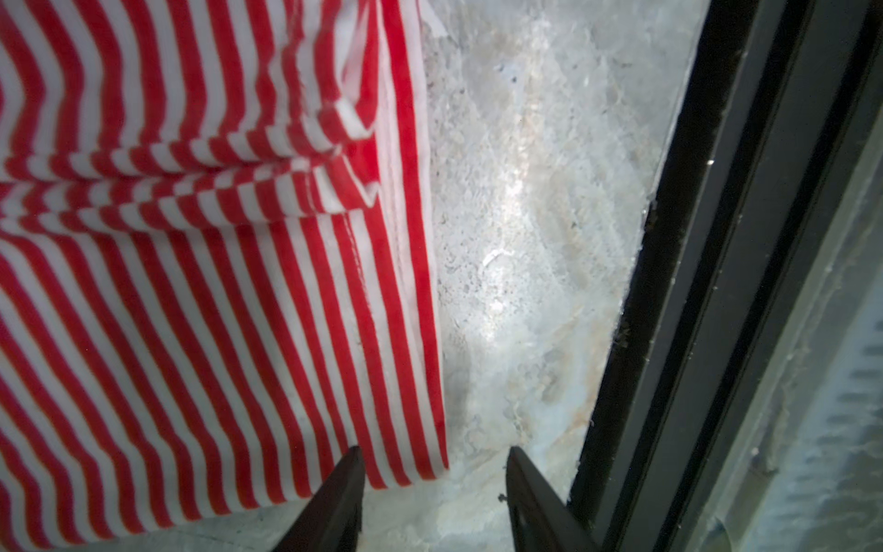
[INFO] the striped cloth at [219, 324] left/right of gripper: left
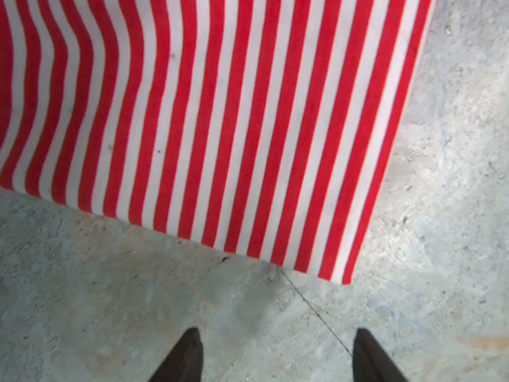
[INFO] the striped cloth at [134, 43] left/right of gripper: left
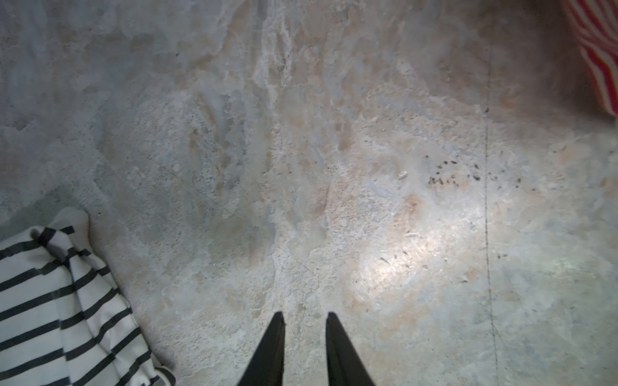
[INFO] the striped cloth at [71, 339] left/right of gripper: left
